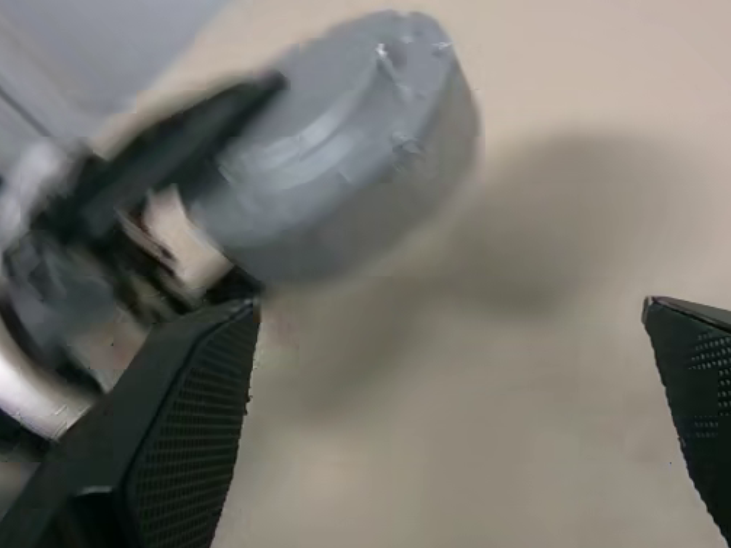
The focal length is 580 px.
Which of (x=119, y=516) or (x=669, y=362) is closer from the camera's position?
(x=119, y=516)

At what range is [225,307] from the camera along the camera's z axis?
95 millimetres

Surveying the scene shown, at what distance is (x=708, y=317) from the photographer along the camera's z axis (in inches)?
3.23

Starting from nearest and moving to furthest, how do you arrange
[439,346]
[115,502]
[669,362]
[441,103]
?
[115,502] < [669,362] < [441,103] < [439,346]

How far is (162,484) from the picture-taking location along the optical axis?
0.065m

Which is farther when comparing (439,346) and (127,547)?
(439,346)

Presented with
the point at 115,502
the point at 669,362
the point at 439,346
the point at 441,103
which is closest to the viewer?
the point at 115,502

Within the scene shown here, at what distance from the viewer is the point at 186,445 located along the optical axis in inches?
2.77

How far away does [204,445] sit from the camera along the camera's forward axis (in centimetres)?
7.6

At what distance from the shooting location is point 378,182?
0.138 metres

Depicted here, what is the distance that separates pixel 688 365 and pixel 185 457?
7.3cm

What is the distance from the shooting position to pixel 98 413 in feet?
0.219

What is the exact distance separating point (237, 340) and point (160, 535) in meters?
0.032

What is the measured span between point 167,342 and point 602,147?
0.219m

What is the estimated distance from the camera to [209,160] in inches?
6.28

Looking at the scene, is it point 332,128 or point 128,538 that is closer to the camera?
point 128,538

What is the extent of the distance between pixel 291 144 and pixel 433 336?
0.114 metres

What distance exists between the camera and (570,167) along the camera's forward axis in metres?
0.245

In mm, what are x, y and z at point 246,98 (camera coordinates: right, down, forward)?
(-33, -49, 159)

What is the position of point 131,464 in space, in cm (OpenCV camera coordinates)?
(-2.4, 1.9, 6.0)

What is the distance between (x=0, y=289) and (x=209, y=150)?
80 millimetres

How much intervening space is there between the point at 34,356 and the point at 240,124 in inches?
3.72

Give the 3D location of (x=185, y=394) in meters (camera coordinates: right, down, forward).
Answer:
(-0.022, 0.014, 0.070)
